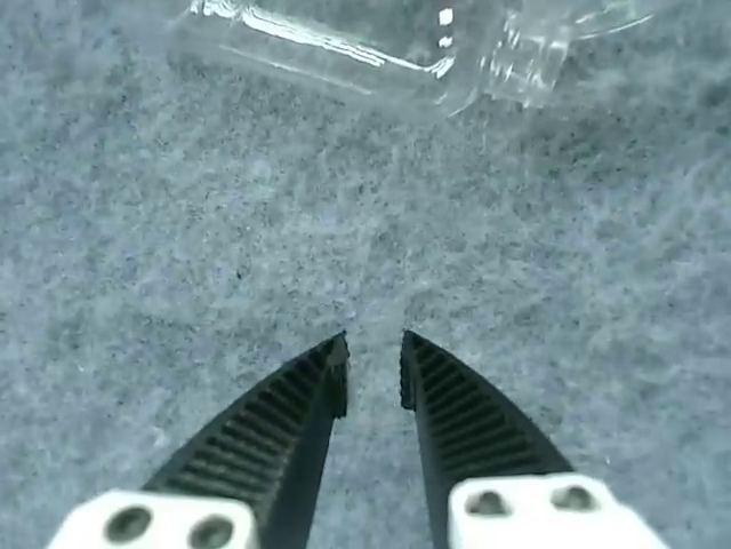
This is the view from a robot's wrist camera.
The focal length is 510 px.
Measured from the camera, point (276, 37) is 150 mm away.
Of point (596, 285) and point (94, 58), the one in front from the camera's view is point (596, 285).
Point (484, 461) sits 87 mm from the camera.
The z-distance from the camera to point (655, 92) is 131 mm.
